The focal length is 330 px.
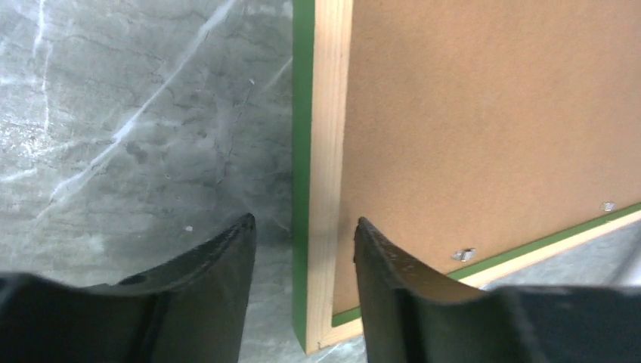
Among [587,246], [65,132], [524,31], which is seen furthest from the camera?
[587,246]

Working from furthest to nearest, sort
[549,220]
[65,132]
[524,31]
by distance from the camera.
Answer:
[549,220], [524,31], [65,132]

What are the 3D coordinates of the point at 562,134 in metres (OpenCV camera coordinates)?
(0.165, -0.033, 0.220)

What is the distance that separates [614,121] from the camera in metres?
0.243

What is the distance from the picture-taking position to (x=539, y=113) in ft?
0.653

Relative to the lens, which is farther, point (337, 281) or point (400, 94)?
point (337, 281)

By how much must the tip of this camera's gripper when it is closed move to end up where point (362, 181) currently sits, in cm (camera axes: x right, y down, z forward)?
(2.7, -1.9, 1.0)

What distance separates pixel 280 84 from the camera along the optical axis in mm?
134

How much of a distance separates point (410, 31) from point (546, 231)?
219 millimetres

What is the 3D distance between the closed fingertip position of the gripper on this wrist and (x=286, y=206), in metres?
0.016

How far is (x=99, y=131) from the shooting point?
4.44 inches

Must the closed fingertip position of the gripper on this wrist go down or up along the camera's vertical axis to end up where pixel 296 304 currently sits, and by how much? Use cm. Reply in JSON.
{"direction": "down", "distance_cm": 4.9}

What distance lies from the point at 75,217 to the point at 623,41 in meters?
0.318

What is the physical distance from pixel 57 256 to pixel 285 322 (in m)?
0.118

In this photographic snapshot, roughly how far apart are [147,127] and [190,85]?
22 millimetres

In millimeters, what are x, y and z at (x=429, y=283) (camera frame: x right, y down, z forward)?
(25, 23, 75)

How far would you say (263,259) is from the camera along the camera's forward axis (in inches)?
6.53

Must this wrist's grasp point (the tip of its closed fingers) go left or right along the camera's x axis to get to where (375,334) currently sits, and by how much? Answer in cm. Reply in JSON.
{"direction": "right", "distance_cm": 2.1}

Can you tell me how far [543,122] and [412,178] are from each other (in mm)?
104

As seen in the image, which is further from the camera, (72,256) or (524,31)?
(524,31)

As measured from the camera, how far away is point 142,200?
12.8 cm

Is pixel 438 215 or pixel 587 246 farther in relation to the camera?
pixel 587 246

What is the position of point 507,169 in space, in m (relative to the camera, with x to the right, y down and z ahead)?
(0.120, -0.009, 0.208)

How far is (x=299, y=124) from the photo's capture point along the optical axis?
0.137 meters

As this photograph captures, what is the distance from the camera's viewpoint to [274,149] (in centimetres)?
14.5

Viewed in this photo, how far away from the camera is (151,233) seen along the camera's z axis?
0.444ft

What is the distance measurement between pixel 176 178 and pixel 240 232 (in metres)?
0.039
